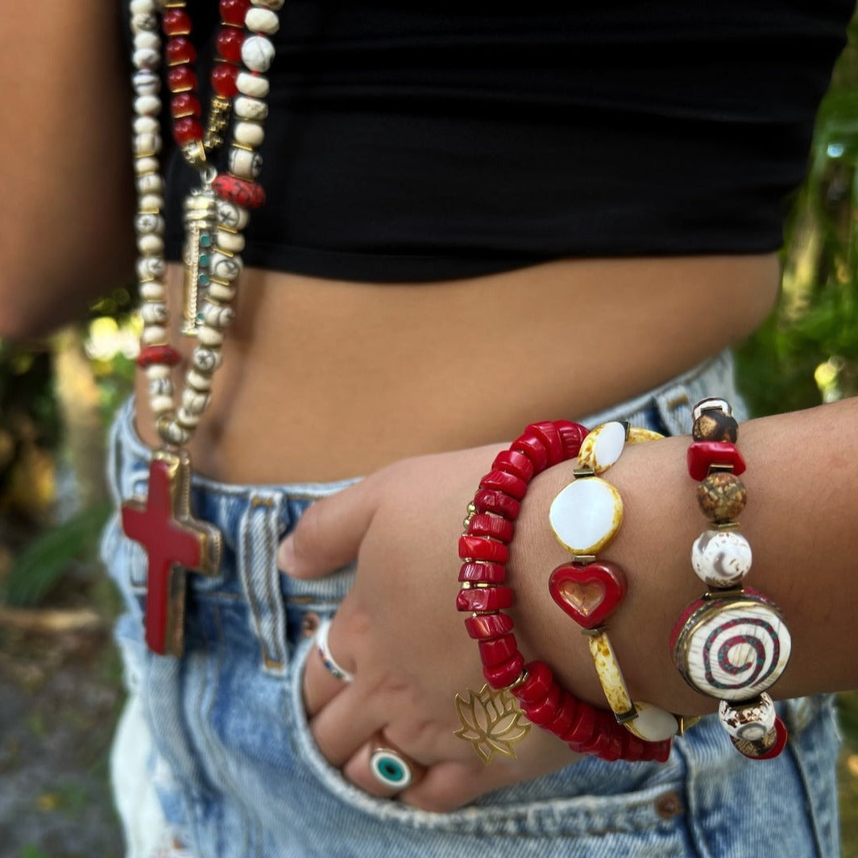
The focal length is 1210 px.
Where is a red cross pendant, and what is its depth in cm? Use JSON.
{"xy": [170, 548], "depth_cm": 32.5}
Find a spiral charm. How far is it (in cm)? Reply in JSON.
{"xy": [731, 646], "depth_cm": 23.2}
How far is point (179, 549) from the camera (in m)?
0.323
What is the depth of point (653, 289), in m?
0.306
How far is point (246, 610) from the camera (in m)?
0.329
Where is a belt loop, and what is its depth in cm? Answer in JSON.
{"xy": [263, 579], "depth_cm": 32.0}
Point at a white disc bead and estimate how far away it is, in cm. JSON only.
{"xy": [586, 515], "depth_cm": 25.0}
